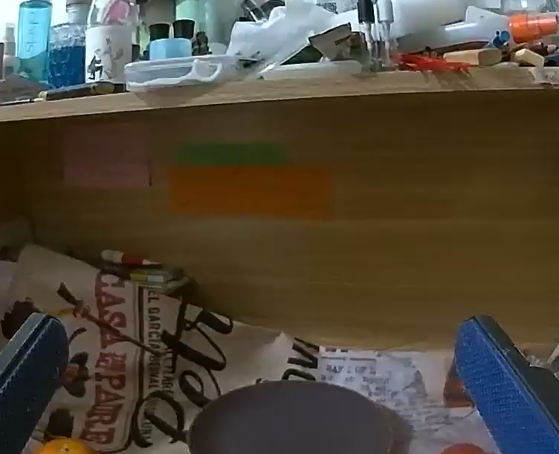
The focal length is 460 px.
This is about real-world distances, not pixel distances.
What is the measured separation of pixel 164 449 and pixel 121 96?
33.3 centimetres

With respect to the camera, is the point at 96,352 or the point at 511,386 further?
the point at 96,352

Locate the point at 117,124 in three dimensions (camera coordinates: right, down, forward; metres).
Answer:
(-0.218, -0.137, 0.582)

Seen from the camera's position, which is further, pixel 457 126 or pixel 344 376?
pixel 344 376

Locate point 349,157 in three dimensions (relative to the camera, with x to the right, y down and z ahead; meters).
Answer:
(0.080, -0.079, 0.519)

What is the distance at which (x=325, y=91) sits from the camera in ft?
0.979

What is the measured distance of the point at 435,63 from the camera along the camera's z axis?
27.8 cm

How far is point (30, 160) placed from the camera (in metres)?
0.632

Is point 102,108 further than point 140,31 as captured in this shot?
No

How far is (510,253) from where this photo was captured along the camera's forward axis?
1.617 feet

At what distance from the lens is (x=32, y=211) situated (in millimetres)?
651

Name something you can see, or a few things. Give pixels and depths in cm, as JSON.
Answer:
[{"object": "dark round plate", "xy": [291, 443], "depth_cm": 41.8}]

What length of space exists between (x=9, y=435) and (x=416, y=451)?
41.4 cm

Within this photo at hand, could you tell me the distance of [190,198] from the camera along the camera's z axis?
58.0 centimetres

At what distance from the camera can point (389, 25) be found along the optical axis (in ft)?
0.956

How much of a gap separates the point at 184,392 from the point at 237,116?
0.338 meters

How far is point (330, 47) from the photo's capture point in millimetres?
282

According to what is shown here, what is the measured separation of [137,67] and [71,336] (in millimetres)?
352
